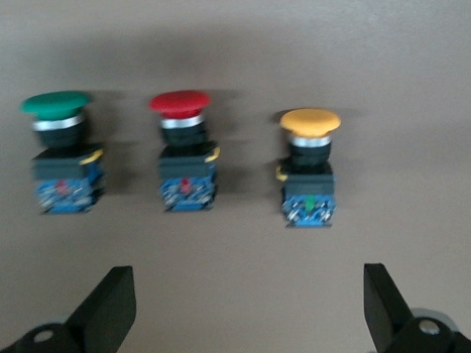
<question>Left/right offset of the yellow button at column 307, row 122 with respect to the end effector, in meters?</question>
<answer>right 0.033</answer>
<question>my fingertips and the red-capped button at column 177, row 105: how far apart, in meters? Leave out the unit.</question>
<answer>0.121</answer>
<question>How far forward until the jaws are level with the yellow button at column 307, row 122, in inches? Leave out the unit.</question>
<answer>3.9</answer>
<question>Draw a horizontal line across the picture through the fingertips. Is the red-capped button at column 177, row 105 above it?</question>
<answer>yes</answer>
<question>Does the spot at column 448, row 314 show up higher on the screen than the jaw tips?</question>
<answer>no</answer>
